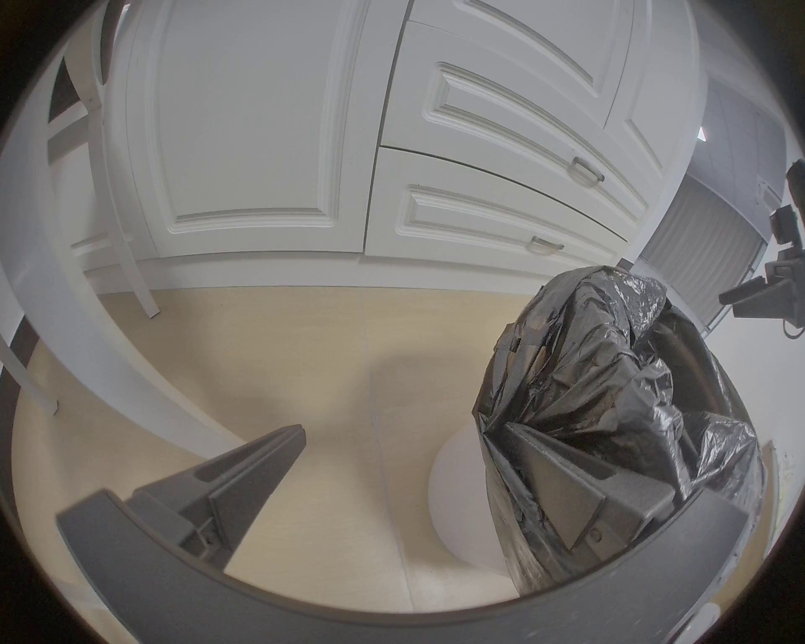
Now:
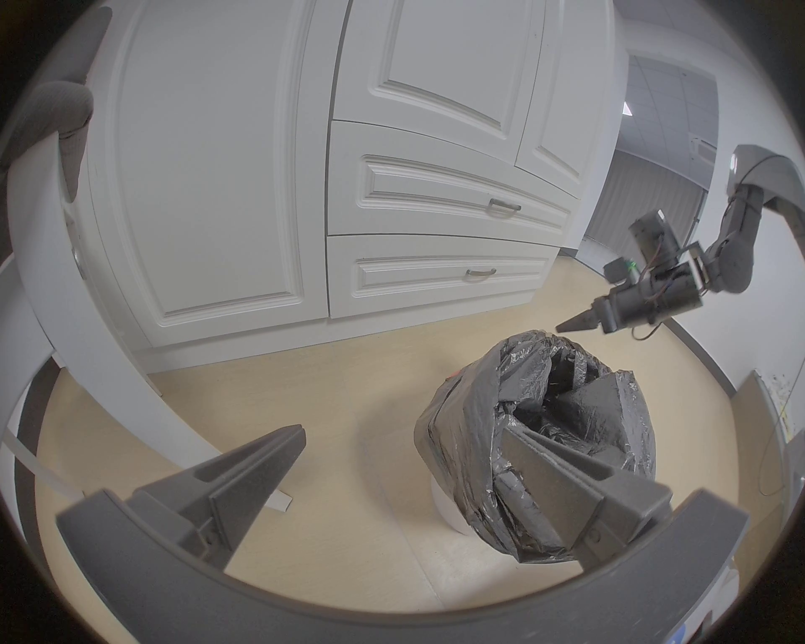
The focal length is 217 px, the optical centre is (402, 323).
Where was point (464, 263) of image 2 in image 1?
[532, 226]
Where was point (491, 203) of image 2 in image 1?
[575, 161]
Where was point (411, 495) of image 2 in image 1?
[418, 492]
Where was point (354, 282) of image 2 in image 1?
[401, 213]
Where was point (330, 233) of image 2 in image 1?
[383, 143]
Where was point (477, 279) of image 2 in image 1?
[542, 251]
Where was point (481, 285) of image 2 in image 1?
[543, 260]
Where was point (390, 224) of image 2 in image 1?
[458, 150]
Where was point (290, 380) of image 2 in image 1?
[302, 318]
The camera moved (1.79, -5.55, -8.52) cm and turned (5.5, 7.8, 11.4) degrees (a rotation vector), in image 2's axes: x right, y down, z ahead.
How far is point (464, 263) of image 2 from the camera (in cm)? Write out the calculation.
Same point in image 1: (532, 226)
Lens distortion: too large to triangulate
Depth: about 52.5 cm
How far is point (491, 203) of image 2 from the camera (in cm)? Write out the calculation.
Same point in image 1: (575, 161)
Lens distortion: too large to triangulate
Depth: about 42.9 cm
